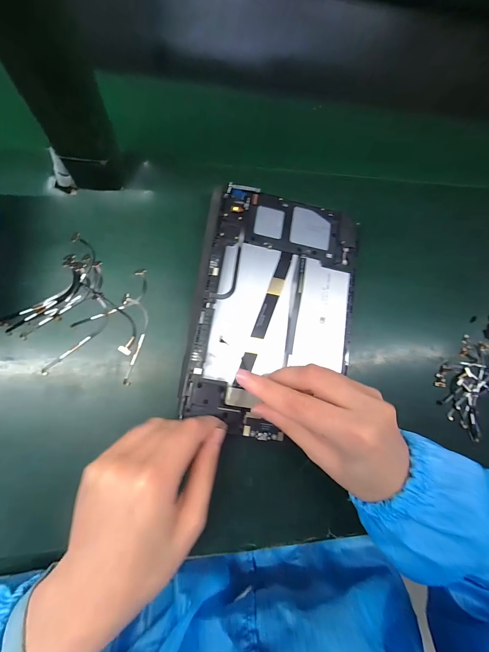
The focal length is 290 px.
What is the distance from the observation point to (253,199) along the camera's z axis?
0.298 m

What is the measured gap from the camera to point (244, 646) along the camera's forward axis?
202 millimetres

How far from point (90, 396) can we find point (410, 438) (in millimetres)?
267

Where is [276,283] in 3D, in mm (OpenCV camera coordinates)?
(32, -43, 292)

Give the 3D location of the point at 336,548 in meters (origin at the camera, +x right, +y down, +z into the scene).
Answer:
(0.103, 0.251, 0.329)

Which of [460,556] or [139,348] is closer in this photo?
[460,556]

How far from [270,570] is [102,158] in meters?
0.436

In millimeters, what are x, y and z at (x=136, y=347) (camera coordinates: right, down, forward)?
(-104, 21, 282)

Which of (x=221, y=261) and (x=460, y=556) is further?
(x=221, y=261)

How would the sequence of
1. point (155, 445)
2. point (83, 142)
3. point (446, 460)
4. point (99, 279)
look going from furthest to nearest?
point (99, 279) → point (83, 142) → point (446, 460) → point (155, 445)

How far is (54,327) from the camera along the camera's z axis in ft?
0.897

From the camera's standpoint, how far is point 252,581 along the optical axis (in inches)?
11.24

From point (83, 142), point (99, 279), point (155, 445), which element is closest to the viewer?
point (155, 445)

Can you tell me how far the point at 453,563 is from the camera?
17.7 cm

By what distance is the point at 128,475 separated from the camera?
0.151 metres

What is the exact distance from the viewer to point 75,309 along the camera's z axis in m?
0.279

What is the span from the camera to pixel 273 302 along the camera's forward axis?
28.7 cm

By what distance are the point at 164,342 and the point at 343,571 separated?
29.6cm

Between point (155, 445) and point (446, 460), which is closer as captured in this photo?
point (155, 445)

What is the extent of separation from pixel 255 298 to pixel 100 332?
6.00 inches

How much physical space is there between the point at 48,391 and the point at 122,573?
178 millimetres

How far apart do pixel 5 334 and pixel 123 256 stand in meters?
0.126

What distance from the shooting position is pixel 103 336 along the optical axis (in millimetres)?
279
